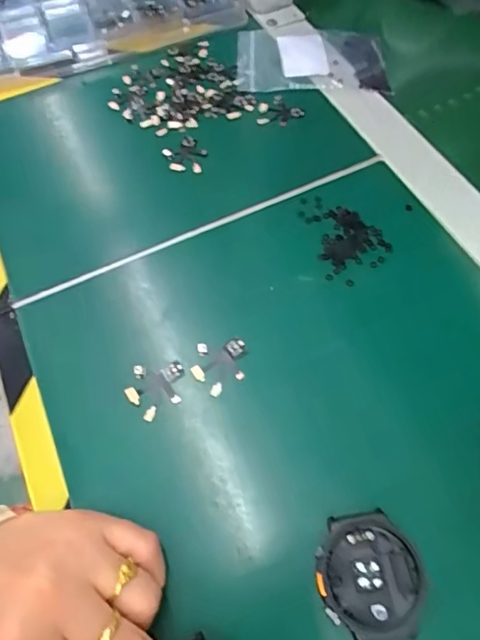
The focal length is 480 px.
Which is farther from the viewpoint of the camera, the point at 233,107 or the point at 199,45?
the point at 199,45

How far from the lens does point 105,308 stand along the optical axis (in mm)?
308

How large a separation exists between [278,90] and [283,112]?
0.99 inches

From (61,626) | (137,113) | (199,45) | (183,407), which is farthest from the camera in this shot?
(199,45)

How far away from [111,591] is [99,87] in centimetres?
41.2

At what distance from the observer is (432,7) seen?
51.2cm

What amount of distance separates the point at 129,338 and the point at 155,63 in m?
0.297

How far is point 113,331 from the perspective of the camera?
300 mm

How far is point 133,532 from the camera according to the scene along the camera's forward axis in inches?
8.65

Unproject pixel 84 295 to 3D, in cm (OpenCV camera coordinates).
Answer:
(-10.3, -1.6, 31.5)

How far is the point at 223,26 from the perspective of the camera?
469 millimetres

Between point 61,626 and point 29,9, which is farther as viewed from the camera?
point 29,9

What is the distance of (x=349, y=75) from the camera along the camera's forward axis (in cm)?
41.3

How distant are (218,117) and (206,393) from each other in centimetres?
24.4

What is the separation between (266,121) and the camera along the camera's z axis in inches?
15.53

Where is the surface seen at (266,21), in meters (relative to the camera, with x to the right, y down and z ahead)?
(0.026, -0.293, 0.470)

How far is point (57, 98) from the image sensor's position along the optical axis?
430 millimetres

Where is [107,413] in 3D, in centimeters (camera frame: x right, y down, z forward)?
(-7.5, 5.3, 27.3)

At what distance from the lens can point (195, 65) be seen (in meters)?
0.435

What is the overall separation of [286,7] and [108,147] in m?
0.235

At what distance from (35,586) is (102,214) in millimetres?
293

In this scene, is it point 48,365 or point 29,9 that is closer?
point 48,365

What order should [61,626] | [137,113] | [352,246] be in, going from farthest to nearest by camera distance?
[137,113], [352,246], [61,626]
